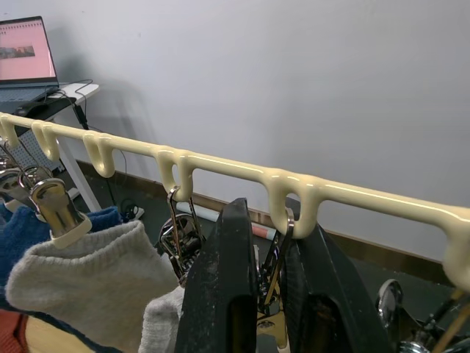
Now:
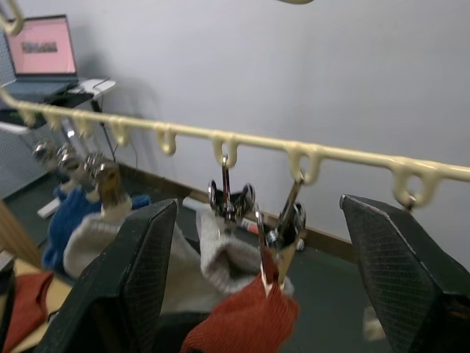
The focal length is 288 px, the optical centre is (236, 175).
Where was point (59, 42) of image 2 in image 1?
[36, 45]
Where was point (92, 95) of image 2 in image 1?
[74, 99]
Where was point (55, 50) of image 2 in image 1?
[32, 54]
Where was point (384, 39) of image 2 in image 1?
[377, 27]
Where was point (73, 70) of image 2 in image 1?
[52, 74]
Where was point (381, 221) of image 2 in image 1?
on the gripper
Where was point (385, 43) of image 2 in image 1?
[379, 31]
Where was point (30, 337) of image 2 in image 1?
out of view
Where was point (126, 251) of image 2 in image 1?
on the gripper
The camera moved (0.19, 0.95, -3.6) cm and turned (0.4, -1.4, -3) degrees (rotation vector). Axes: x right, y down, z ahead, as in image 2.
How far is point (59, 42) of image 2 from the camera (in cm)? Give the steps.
Match in image 1: (36, 45)
Lens distortion: small
Without the rotation = (36, 45) rotated by (-0.4, 1.4, 3) degrees = (54, 40)
Parallax in x = 54 - 59 = -5 px, too small to triangulate
Depth by eye ~ 107.2 cm
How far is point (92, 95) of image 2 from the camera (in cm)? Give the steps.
Match in image 1: (74, 99)
Lens distortion: small
Without the rotation = (74, 99) rotated by (-0.4, 1.4, 3) degrees = (87, 94)
Parallax in x = 87 - 92 = -5 px, too small to triangulate
Depth by eye ~ 99.4 cm
